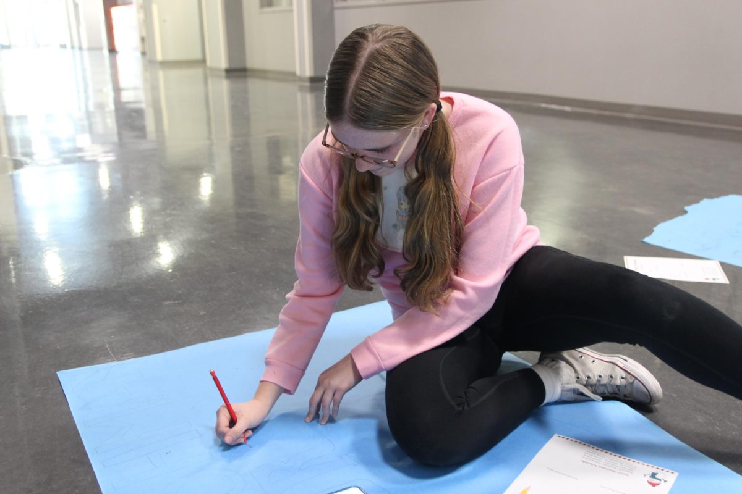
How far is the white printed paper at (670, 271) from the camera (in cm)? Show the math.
Opposite edges: (624, 266), (724, 272)
Physical size ≈ 27.9 cm
Apparent size = √((724 − 624)² + (272 − 266)²) = 100 px
Focal length ≈ 630 px
Distance from the camera = focal length × physical size / apparent size = 630 × 27.9 / 100 = 175.8 cm
